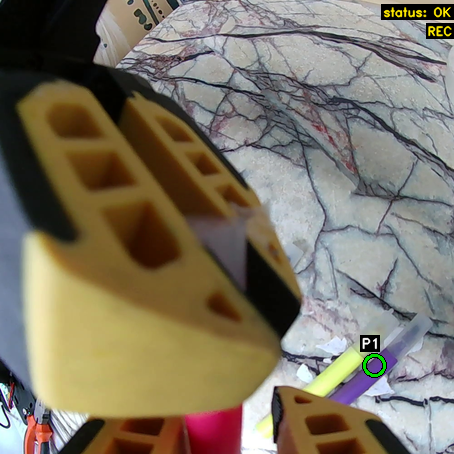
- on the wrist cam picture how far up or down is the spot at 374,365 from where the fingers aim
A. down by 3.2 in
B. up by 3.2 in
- A. down by 3.2 in
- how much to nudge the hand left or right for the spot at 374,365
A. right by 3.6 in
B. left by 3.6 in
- A. right by 3.6 in
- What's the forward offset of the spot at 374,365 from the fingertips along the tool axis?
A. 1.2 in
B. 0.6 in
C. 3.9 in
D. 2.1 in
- D. 2.1 in
